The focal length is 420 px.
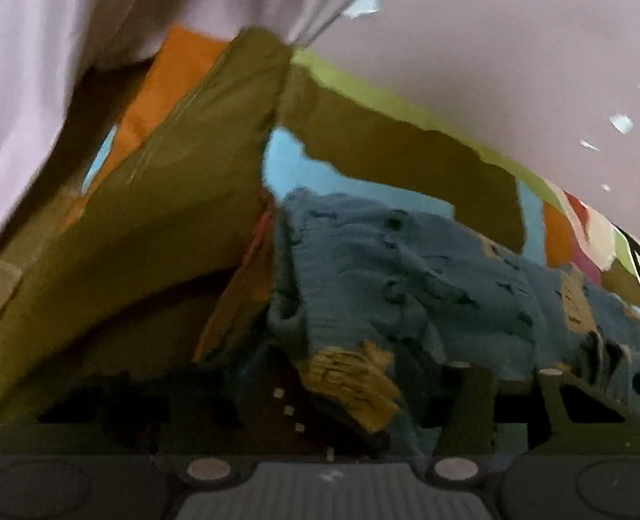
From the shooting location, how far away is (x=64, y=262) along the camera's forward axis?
138 mm

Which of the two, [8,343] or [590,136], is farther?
[590,136]

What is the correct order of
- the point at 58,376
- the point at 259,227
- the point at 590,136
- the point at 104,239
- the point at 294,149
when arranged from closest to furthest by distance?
the point at 58,376
the point at 104,239
the point at 259,227
the point at 294,149
the point at 590,136

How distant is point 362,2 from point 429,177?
19.5 cm

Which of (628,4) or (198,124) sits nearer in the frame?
(198,124)

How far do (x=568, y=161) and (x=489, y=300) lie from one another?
340 millimetres

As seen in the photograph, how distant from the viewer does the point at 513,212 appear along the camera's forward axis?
11.91 inches

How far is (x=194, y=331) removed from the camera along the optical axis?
5.83 inches

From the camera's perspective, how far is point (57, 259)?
0.138 m

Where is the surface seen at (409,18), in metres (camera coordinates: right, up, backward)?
(0.084, 0.229, -0.348)

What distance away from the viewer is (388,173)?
0.277 meters

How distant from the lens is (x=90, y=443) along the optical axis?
6.4cm

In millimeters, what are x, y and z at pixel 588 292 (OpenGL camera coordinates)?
(224, -29, -302)

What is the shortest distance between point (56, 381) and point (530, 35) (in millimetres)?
450

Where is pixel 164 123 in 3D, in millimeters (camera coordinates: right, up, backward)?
(-87, 75, -216)

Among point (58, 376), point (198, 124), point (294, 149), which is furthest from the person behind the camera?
point (294, 149)

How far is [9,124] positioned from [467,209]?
0.281 m

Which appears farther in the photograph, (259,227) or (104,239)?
(259,227)

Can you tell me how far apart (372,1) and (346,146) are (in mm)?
177

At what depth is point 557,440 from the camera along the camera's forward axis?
0.062 metres

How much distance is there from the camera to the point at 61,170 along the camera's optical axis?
0.206 meters

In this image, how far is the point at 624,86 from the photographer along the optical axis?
0.347 meters

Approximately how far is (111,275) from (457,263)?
15.8 centimetres
